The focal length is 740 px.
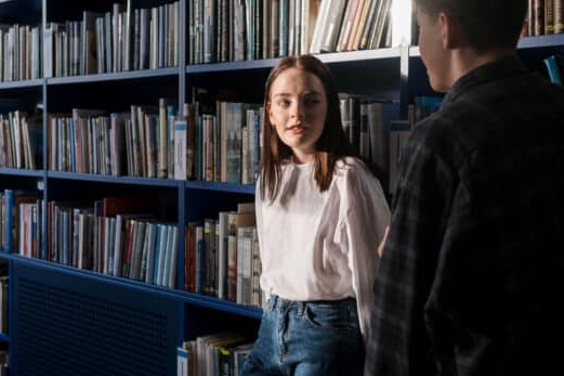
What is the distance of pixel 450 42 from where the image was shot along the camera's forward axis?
1.09 metres

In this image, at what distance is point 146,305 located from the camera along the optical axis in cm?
275

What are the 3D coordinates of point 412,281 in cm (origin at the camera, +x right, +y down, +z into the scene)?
(18, 13, 100)

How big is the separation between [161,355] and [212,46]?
1135 mm

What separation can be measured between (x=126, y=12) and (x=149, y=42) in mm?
181

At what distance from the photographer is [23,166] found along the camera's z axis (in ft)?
11.1

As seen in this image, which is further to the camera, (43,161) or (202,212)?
(43,161)

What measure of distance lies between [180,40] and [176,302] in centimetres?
92

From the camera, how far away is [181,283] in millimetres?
2612

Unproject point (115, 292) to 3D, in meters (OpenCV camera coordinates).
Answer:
(-0.65, 0.40, 2.88)

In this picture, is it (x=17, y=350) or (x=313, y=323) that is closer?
(x=313, y=323)

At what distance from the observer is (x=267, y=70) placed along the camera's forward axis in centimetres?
249

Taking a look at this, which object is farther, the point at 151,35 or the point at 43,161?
the point at 43,161

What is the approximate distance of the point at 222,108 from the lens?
2417 mm

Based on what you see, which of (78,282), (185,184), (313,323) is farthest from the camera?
(78,282)

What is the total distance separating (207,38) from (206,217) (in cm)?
63

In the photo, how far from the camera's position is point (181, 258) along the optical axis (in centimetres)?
261

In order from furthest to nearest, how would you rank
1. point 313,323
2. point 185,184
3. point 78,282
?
point 78,282 → point 185,184 → point 313,323

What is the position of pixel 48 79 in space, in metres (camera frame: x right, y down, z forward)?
(-1.01, -0.47, 3.21)

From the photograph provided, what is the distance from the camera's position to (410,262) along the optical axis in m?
1.01

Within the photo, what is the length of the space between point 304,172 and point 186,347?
969mm

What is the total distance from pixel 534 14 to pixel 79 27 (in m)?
1.98

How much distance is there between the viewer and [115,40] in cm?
289
